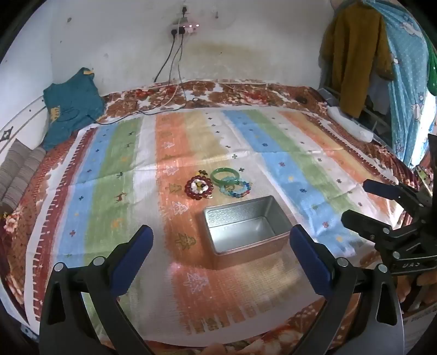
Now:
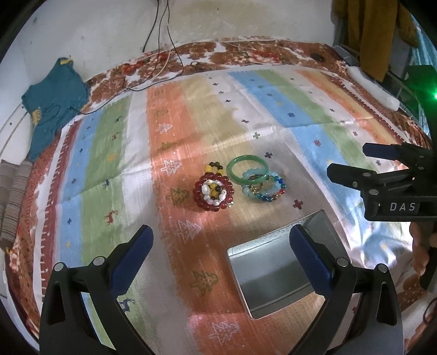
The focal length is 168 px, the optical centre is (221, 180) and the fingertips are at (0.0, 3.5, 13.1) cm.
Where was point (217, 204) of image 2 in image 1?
[200, 193]
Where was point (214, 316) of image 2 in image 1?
[189, 268]
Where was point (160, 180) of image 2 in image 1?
[162, 177]
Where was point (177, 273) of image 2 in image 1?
[167, 232]
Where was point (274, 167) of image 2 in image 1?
[244, 177]
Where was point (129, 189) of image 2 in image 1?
[138, 180]
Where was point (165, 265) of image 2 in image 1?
[159, 226]
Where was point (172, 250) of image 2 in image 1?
[166, 217]
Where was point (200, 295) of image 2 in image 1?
[181, 249]
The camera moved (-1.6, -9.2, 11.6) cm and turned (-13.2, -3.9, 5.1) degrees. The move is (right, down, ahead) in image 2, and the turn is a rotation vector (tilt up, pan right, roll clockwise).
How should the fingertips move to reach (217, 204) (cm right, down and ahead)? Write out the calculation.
In image 1: (200, 193)
Lens distortion: small
With the camera's turn undone = (200, 193) rotated by (13.2, 3.9, -5.1) degrees = (211, 155)
Shift in y = 155 - 204 = -49 px
Pixels from centre = 155 - 180 = -25 px
Depth = (focal length × move down - pixels from centre × move ahead) / shift = (168 × (-9.2) - (-25) × 11.6) / (-49) = (-1545.6 - (-290)) / (-49) = -1255.6 / (-49) = 25.6 cm
Right of the camera ≈ -0.7 cm
Down from the camera ≈ 3.8 cm
Offset = (right, down, depth) - fingertips = (-0.7, 3.8, 25.6) - (0.0, 3.5, 13.1) = (-0.7, 0.3, 12.5) cm
Would the fingertips close on that exact spot? no
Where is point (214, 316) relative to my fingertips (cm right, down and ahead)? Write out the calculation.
In image 1: (189, 268)
Lens distortion: too large to triangulate
Depth ≈ 17.1 cm
Right of the camera ≈ -0.9 cm
Down from the camera ≈ 18.4 cm
Offset = (right, down, depth) - fingertips = (-0.9, 18.4, 17.1) - (0.0, 3.5, 13.1) = (-0.9, 14.9, 4.0) cm
Would the fingertips close on that exact spot? no
